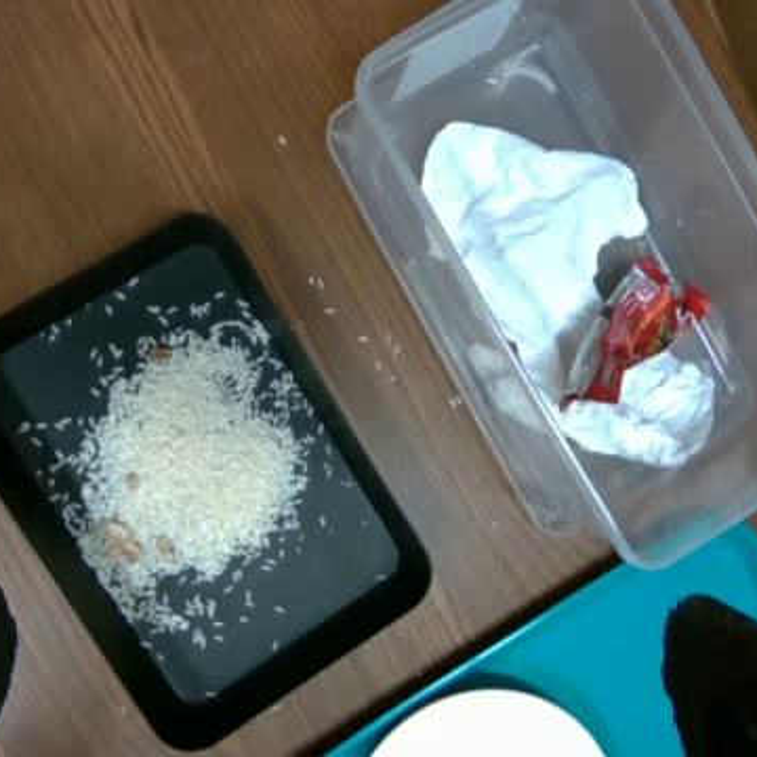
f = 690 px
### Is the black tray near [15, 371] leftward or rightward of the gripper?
Left, no doubt.

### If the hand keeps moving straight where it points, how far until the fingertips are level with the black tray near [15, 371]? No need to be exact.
It's 30 cm.

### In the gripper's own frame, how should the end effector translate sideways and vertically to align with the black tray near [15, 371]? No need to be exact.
You'd move 20 cm to the left and 10 cm down.

